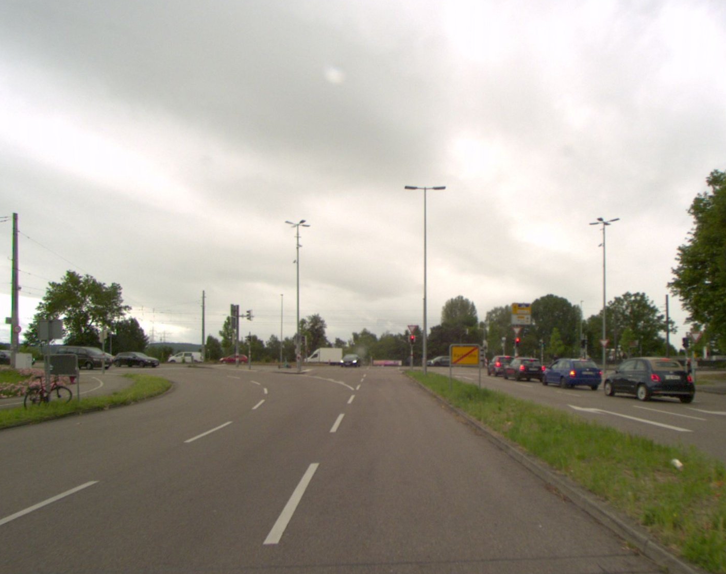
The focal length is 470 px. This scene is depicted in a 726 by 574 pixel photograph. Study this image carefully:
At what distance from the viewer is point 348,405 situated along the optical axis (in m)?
15.4

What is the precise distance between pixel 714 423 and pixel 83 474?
1294 centimetres

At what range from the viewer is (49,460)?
8.40 meters

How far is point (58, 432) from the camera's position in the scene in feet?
38.4

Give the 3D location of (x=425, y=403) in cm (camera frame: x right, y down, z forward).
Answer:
(217, 397, 1534)

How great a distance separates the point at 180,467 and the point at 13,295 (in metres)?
38.0

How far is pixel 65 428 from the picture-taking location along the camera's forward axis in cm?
1244

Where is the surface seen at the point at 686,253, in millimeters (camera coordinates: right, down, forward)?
(26274, -2593, 37470)

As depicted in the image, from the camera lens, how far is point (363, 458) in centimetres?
742

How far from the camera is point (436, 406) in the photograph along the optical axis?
14880 millimetres

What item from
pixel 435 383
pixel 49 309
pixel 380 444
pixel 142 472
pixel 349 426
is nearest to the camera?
pixel 142 472

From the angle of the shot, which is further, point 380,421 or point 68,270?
point 68,270

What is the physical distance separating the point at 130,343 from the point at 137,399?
66.9 m

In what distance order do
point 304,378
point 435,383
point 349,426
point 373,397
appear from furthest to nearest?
point 304,378
point 435,383
point 373,397
point 349,426

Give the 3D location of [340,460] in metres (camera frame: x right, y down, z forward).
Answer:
(-0.35, 2.85, 7.34)

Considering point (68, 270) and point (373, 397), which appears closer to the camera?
point (373, 397)

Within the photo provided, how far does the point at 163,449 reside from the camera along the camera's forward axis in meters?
9.11

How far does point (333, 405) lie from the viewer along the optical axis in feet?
52.4

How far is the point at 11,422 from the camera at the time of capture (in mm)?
12578

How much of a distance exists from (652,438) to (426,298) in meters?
22.2

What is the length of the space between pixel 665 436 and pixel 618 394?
30.4 feet

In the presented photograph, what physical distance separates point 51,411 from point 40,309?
74.8m

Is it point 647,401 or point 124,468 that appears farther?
point 647,401
